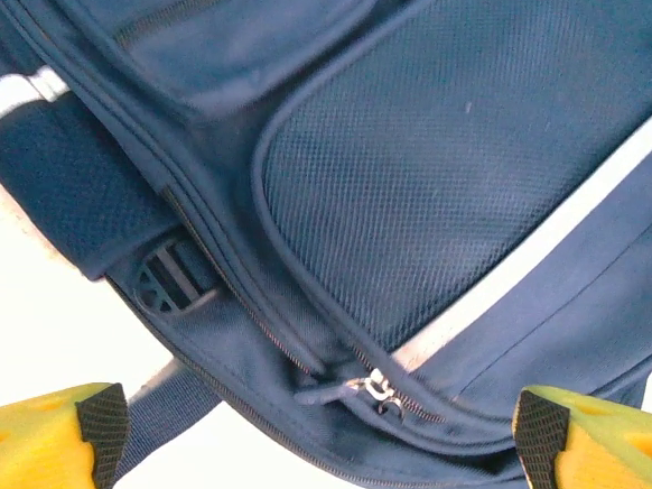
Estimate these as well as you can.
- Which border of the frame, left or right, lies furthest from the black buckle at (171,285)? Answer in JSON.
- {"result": "right"}
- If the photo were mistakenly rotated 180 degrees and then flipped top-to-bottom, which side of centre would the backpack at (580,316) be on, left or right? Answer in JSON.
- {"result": "left"}
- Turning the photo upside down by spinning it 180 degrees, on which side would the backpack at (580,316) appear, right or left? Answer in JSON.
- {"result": "left"}
